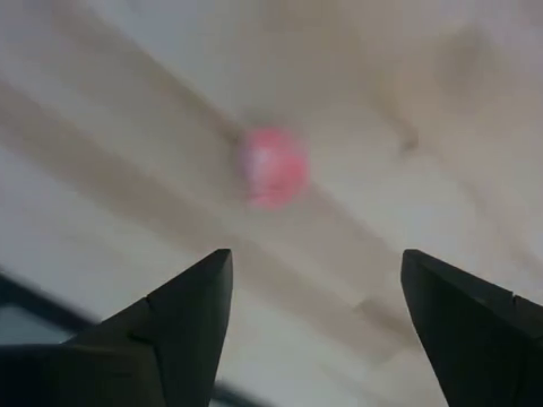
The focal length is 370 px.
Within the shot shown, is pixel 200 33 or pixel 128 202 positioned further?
pixel 128 202

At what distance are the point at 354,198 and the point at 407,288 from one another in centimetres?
6.2

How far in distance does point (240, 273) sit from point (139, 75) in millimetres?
94

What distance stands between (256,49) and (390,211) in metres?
0.087

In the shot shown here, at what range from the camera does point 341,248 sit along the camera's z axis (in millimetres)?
168

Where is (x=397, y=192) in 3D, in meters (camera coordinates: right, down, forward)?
(0.055, -0.005, 0.156)

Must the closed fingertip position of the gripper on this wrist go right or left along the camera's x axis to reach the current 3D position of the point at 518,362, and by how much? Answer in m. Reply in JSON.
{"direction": "right", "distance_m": 0.025}

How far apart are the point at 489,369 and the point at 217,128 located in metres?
0.118

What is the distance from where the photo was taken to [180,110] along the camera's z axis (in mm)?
143

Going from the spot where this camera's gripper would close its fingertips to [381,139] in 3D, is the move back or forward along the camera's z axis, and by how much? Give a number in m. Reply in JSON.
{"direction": "forward", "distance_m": 0.038}

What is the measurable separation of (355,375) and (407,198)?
11.0 centimetres

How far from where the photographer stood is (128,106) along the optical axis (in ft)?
0.469

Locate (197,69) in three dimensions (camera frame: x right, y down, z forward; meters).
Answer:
(-0.027, -0.049, 0.136)

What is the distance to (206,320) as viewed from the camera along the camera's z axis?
0.079m

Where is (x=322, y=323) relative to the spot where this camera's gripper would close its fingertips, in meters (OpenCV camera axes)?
(0.010, 0.043, 0.079)

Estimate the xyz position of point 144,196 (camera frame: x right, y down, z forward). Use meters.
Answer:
(-0.054, -0.003, 0.159)

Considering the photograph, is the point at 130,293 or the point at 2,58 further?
the point at 130,293

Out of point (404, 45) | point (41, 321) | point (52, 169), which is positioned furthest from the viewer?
point (41, 321)

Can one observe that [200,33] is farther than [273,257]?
No

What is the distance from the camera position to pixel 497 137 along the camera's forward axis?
14.5 cm

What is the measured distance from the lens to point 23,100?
0.471 feet

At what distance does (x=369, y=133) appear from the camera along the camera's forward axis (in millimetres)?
145

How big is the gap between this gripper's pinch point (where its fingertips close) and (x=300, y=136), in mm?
59

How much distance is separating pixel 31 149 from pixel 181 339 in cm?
12.6

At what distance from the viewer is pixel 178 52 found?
0.440 ft

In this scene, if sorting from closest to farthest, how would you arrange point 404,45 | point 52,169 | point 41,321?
point 404,45 < point 52,169 < point 41,321

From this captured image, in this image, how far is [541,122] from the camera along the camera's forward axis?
0.469 feet
